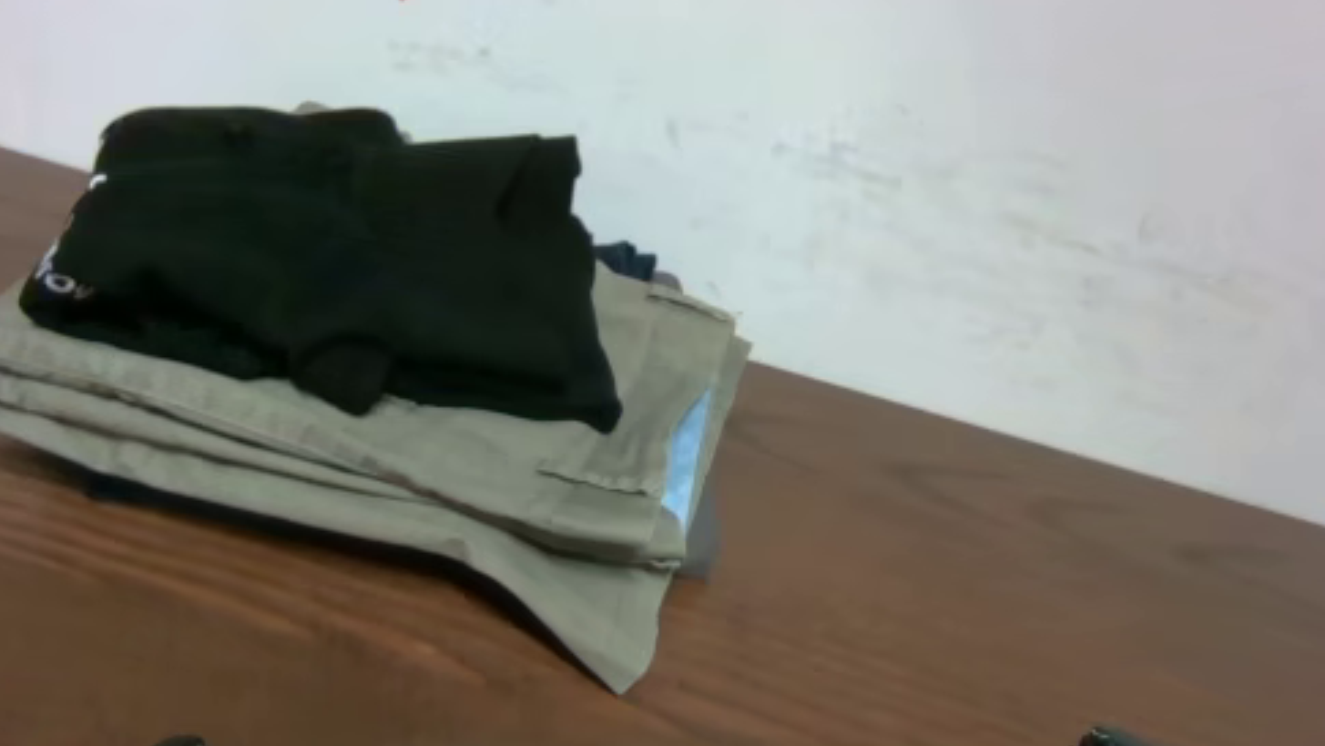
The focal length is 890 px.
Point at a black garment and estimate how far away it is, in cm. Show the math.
Pixel: (296, 247)
Endpoints: (60, 238), (591, 278)
Size in pixels = √((591 - 60)² + (278 - 238)²) = 533 px
Real size ≈ 20.2 cm
Distance from the camera = focal length · real size / size in pixels = 890 · 20.2 / 533 = 33.7 cm
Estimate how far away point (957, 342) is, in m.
0.59
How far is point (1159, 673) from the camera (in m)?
0.43
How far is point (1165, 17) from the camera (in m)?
0.49
